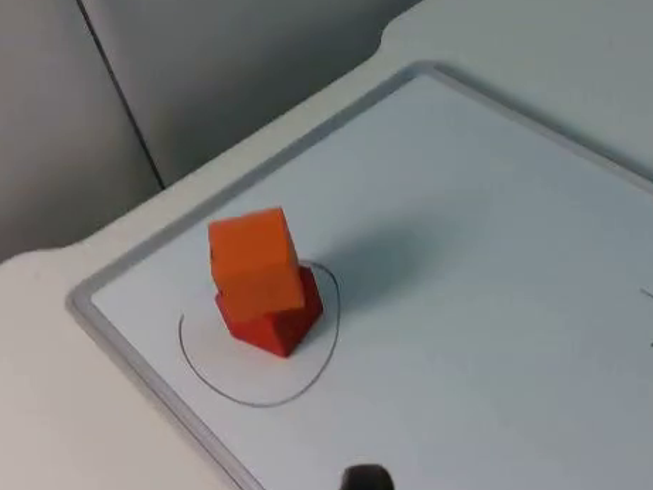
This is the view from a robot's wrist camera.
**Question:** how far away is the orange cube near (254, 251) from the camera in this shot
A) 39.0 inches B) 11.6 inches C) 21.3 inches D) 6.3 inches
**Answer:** C

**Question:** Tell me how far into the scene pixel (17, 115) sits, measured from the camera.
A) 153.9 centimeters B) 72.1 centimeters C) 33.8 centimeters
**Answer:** B

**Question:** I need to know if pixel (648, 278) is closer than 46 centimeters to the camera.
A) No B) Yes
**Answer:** A

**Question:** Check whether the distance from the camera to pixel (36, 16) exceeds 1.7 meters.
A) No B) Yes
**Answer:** A

